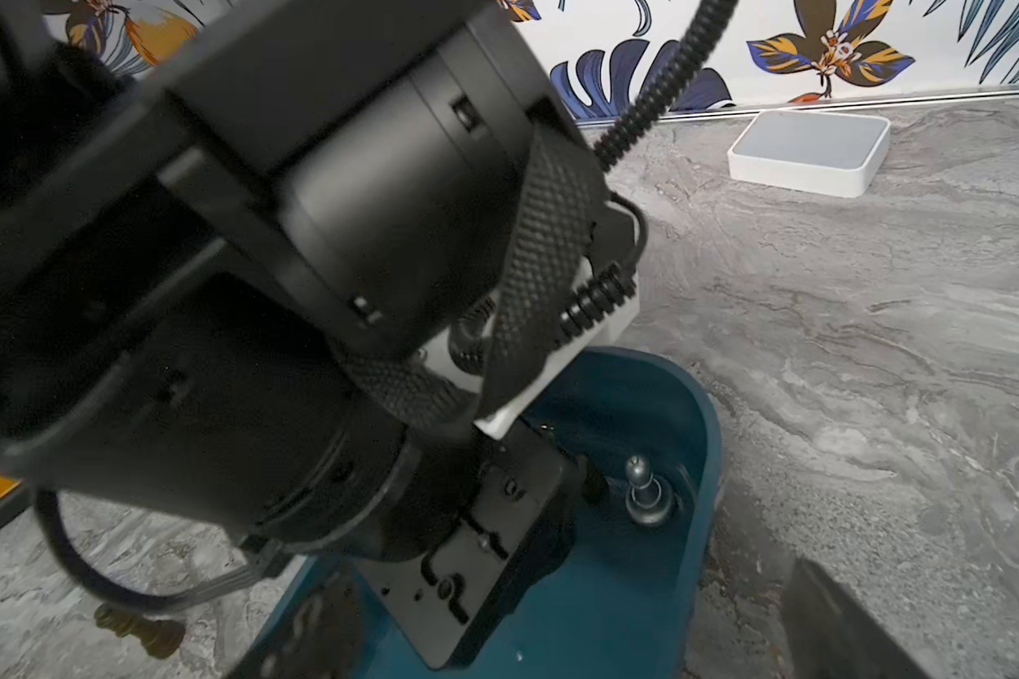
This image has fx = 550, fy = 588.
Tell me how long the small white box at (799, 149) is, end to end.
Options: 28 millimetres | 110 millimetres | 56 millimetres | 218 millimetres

110 millimetres

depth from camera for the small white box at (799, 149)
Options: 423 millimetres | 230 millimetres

423 millimetres

